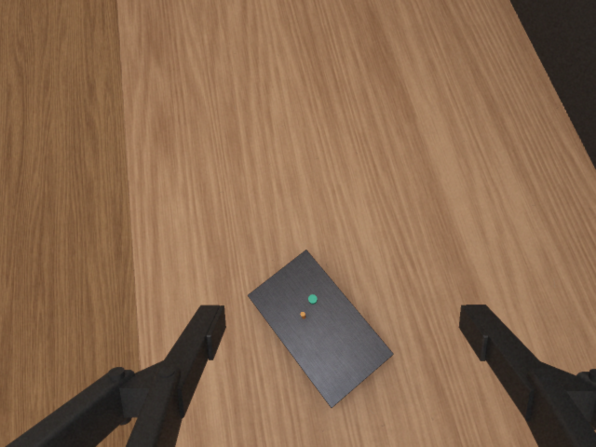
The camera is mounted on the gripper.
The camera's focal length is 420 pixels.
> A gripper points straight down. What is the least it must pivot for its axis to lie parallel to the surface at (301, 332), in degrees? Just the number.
90
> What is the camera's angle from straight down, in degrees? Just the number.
20
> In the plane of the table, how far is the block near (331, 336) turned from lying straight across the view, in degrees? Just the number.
52
